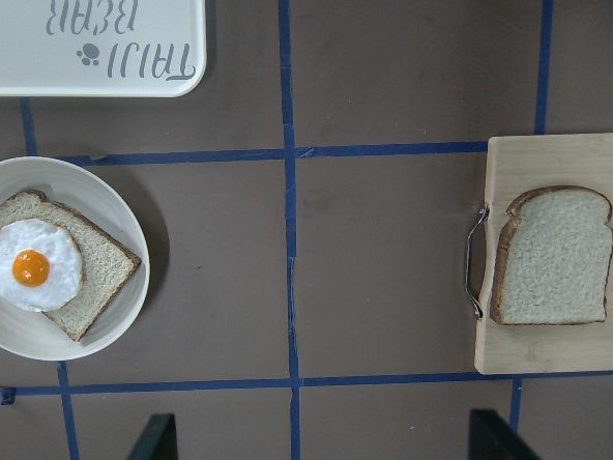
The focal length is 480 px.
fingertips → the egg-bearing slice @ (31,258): 0.385 m
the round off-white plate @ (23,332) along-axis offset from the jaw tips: 0.316 m
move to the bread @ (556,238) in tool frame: 0.244 m right, 0.034 m up and 0.300 m forward
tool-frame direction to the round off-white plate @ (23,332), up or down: down
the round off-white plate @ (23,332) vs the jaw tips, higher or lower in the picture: higher
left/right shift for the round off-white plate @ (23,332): 0.274 m left
